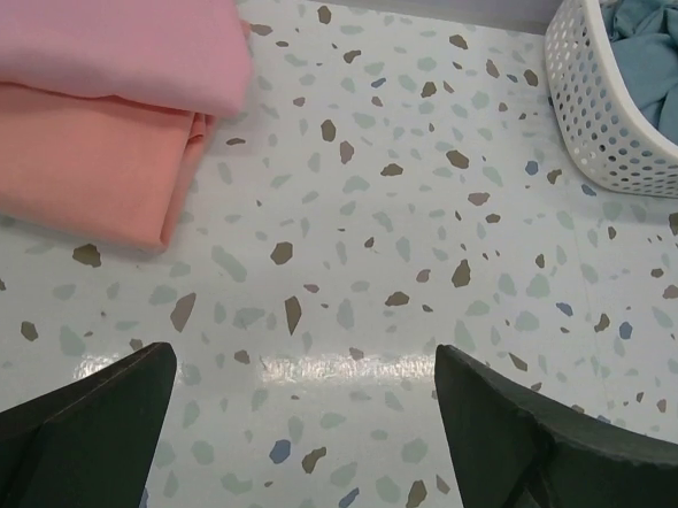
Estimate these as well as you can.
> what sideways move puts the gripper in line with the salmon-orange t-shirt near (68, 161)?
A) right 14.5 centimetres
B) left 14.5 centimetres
B
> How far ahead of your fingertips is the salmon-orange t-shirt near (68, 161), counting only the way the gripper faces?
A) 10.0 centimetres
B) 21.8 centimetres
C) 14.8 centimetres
C
